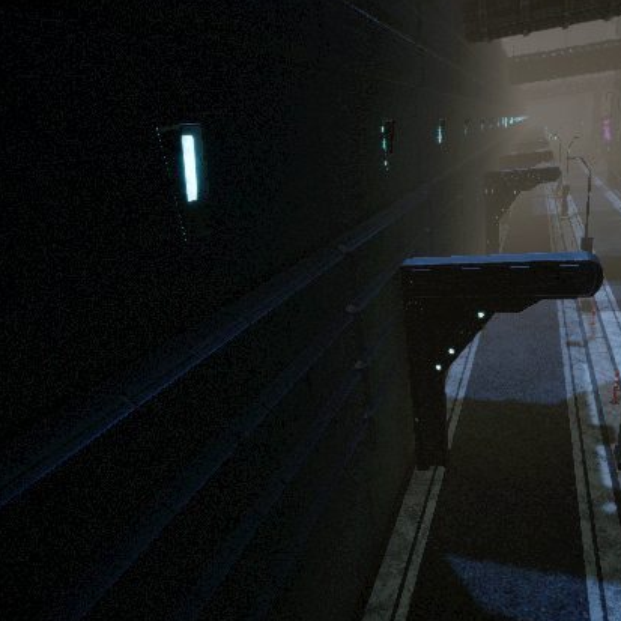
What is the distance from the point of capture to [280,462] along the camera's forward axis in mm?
5080

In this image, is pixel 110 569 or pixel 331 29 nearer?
pixel 110 569

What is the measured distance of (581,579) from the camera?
7.48m

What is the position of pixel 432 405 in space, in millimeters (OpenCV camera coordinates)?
(2767, 2144, 10471)

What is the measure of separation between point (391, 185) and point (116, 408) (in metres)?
7.76

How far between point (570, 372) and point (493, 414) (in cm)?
343

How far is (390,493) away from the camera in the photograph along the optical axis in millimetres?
9697

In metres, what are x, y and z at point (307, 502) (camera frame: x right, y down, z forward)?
(-0.02, 2.33, 5.67)

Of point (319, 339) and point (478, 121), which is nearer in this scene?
point (319, 339)

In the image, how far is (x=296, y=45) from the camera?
219 inches

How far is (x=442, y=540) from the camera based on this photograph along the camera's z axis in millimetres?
8839

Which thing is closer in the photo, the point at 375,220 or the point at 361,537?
the point at 361,537

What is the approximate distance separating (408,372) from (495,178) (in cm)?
1810

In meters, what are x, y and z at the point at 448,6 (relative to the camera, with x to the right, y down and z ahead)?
(4.10, -8.78, 14.37)

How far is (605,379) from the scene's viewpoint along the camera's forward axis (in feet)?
43.4

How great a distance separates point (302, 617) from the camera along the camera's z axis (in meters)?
6.00

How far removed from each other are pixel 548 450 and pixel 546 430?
0.83m

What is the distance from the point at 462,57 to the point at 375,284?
12.7 metres

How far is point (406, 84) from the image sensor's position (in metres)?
10.6

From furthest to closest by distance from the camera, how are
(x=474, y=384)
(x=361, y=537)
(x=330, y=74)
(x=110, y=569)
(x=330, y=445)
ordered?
(x=474, y=384) > (x=361, y=537) > (x=330, y=74) > (x=330, y=445) > (x=110, y=569)

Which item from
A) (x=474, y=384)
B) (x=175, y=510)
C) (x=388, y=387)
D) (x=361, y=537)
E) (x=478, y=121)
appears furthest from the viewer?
(x=478, y=121)

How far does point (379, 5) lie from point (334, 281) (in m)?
5.05

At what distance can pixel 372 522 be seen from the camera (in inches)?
342
